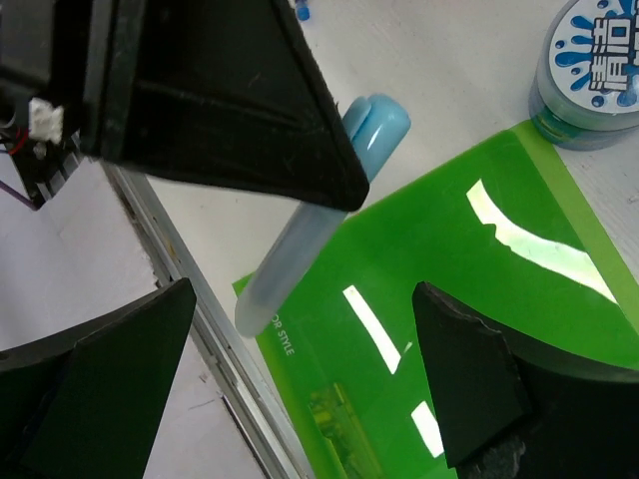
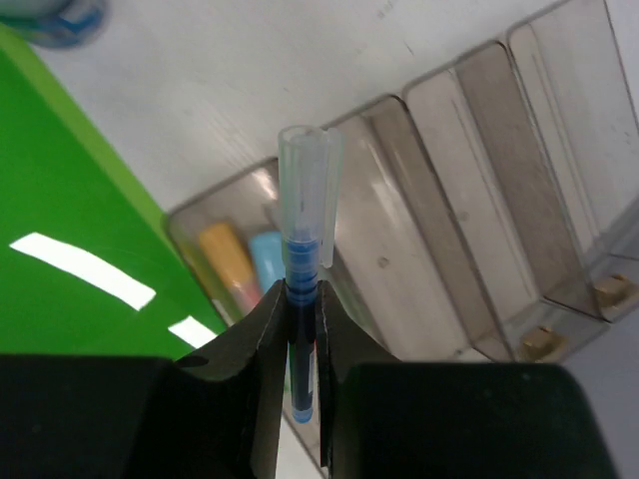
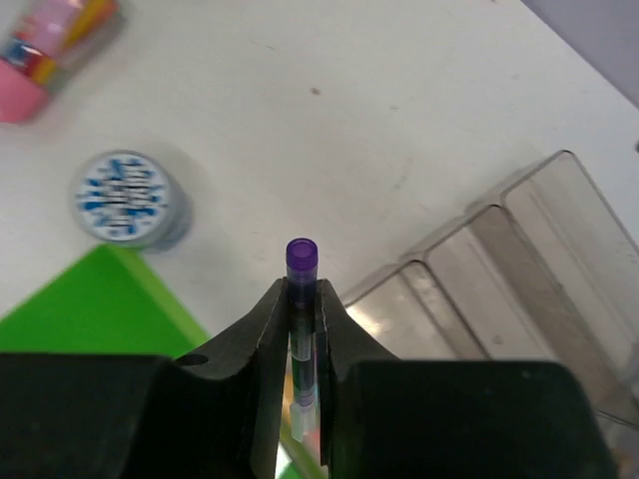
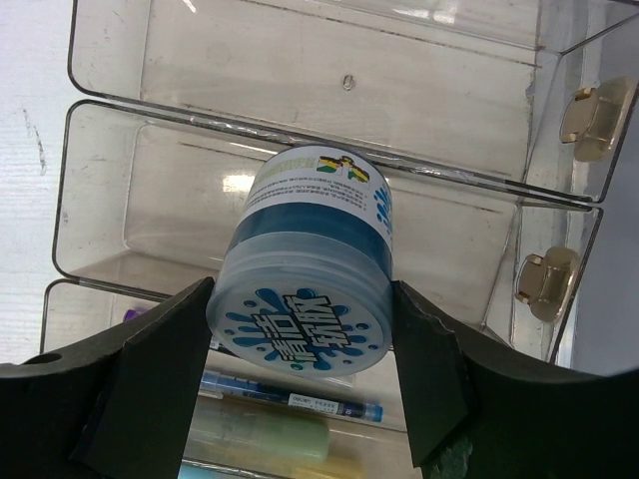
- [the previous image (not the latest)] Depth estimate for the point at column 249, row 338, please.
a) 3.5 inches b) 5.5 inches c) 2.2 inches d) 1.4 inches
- a
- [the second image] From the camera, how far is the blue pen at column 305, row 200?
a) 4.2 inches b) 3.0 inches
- a
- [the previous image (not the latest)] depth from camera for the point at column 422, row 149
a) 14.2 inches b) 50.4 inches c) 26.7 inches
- a
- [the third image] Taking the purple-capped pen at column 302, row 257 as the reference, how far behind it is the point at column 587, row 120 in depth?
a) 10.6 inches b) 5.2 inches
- a
